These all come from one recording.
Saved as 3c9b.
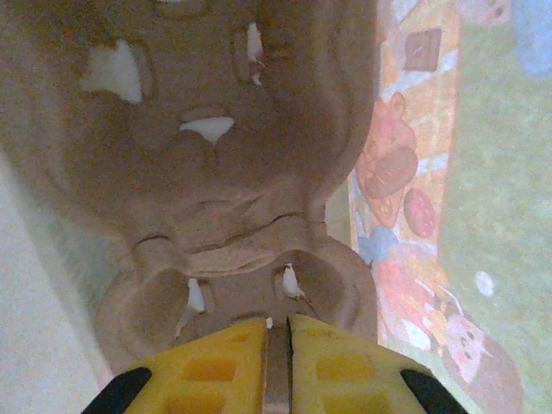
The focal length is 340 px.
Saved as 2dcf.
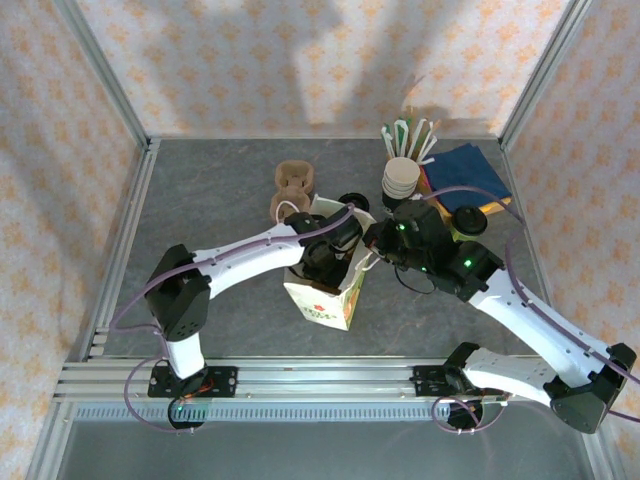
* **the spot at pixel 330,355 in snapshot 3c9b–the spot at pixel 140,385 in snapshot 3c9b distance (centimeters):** 3.7
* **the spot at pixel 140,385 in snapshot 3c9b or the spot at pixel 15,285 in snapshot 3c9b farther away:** spot at pixel 15,285 in snapshot 3c9b
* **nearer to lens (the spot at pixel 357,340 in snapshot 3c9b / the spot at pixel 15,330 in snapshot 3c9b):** spot at pixel 357,340 in snapshot 3c9b
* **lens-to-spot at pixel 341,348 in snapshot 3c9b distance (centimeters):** 7.1
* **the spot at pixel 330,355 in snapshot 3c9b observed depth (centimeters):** 7.0
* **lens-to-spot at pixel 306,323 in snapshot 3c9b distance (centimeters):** 8.3
